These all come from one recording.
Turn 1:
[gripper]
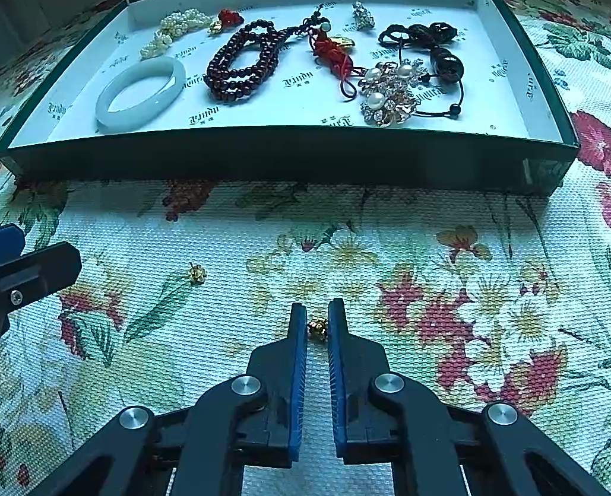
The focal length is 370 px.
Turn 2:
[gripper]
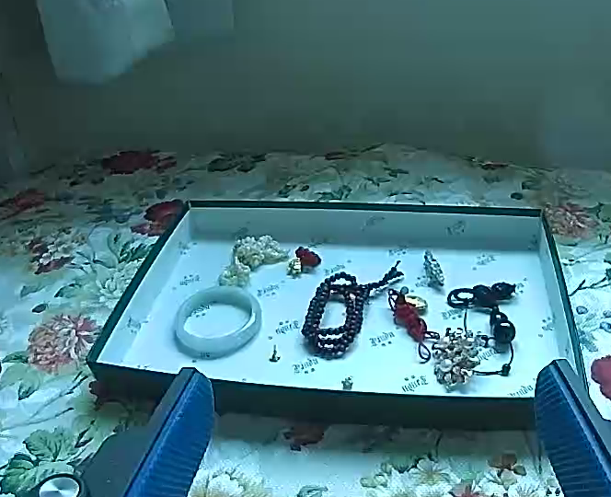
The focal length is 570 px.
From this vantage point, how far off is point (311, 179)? 624mm
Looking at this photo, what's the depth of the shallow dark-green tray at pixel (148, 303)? 456mm
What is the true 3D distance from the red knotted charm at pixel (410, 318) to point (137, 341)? 213mm
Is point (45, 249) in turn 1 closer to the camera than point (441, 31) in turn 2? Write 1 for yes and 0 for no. 1
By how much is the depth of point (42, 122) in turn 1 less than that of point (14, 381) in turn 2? 192mm
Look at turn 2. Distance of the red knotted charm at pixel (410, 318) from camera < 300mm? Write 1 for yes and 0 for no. 0
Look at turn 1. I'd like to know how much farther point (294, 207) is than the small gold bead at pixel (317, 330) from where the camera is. 29mm
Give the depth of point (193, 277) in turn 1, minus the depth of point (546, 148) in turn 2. -516mm
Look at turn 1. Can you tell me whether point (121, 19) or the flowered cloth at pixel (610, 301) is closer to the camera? the flowered cloth at pixel (610, 301)
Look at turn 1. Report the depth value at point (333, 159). 144mm
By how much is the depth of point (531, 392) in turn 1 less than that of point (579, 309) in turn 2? 302mm
